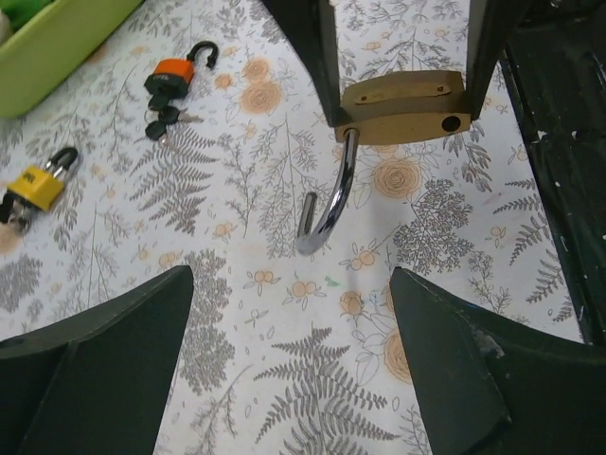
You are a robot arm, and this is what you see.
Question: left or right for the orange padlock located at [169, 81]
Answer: Left

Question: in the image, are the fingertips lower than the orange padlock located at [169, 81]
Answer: Yes

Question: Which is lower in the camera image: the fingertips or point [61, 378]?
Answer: Point [61, 378]

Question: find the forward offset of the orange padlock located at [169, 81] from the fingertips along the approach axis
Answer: 0.298 m

